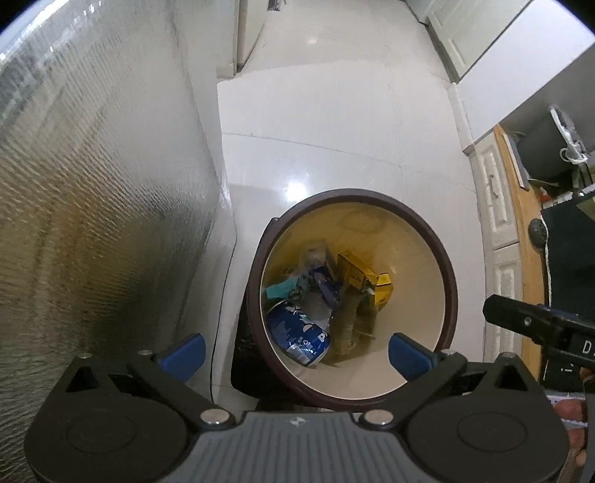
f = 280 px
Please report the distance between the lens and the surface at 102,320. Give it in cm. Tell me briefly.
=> In this image, the depth of the surface at 102,320 is roughly 15.8 cm.
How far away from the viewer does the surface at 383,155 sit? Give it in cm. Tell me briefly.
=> Relative to the camera, the surface at 383,155 sits at a depth of 92.9 cm.
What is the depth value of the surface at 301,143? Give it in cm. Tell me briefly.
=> The distance between the lens and the surface at 301,143 is 87.5 cm.
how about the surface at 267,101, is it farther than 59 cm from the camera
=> Yes.
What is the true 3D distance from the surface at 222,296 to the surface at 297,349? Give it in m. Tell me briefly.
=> Going straight from the surface at 222,296 to the surface at 297,349 covers 0.386 m.
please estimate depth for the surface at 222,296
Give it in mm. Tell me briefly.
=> The distance from the camera to the surface at 222,296 is 739 mm.
